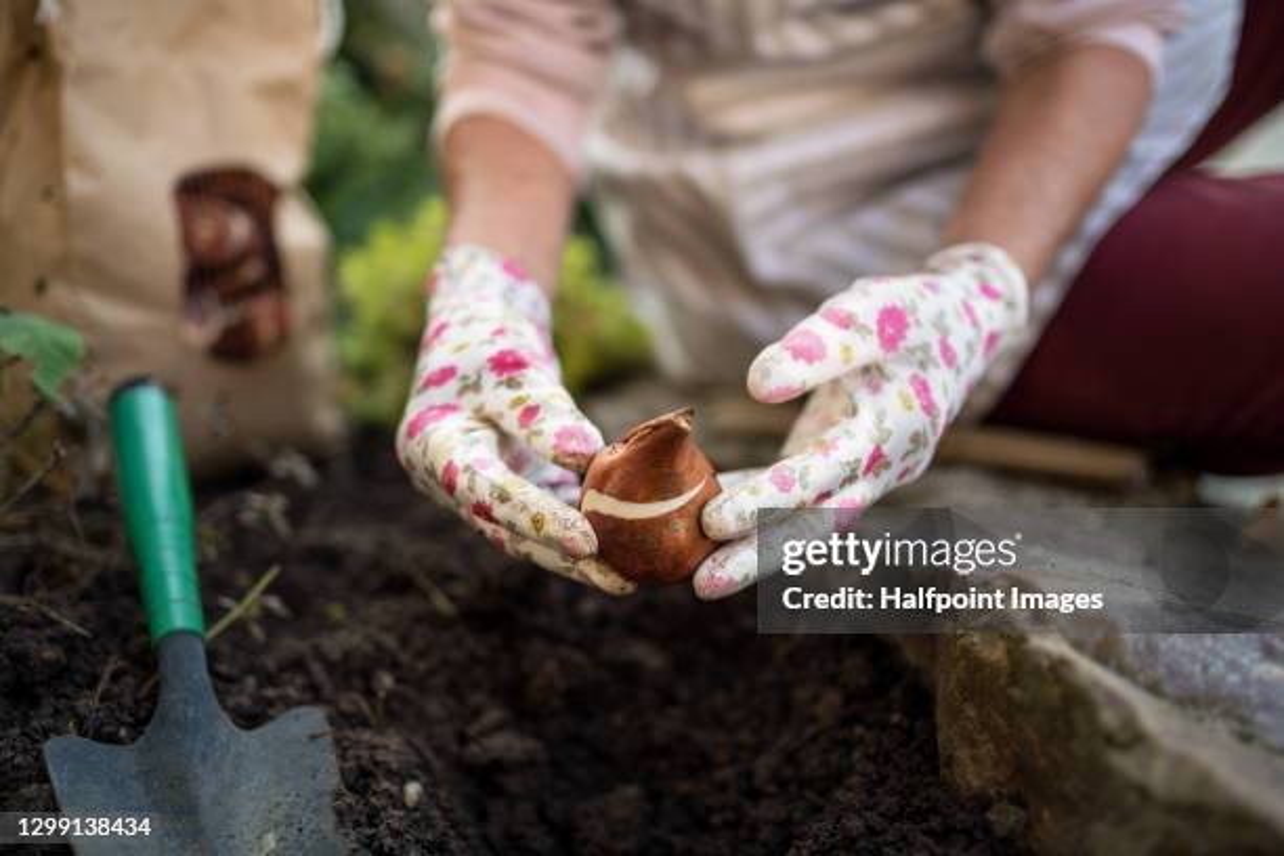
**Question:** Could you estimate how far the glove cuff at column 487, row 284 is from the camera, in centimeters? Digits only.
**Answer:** 87.2

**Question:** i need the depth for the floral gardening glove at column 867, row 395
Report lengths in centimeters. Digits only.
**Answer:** 79.1

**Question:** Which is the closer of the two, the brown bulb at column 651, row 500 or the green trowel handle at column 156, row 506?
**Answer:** brown bulb

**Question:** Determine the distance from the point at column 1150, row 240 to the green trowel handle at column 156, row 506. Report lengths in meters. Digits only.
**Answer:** 0.539

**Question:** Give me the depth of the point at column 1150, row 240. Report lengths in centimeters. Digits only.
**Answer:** 99.7

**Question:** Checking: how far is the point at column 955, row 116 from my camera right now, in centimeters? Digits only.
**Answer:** 103.6

